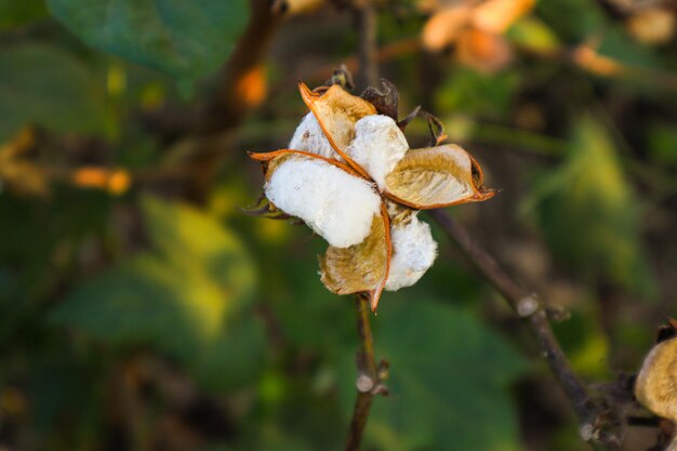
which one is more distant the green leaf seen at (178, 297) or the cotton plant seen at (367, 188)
green leaf
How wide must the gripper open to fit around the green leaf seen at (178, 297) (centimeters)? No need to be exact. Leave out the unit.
8
